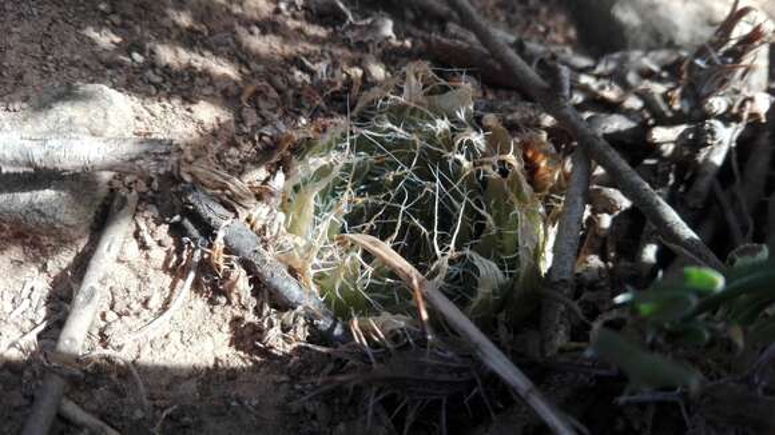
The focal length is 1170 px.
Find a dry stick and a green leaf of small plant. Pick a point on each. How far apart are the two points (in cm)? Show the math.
Dry stick: pixel (565, 256), depth ≈ 23.4 cm
Green leaf of small plant: pixel (663, 304), depth ≈ 17.4 cm
Difference across the image ≈ 0.7 cm
Depth difference = 23.4 - 17.4 = 6.0 cm
Straight-line distance = √(difference across the image² + depth difference²) = √(0.7² + 6.0²) = 6.0 cm
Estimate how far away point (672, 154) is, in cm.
26.3
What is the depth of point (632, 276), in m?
0.245
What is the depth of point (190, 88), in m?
0.251
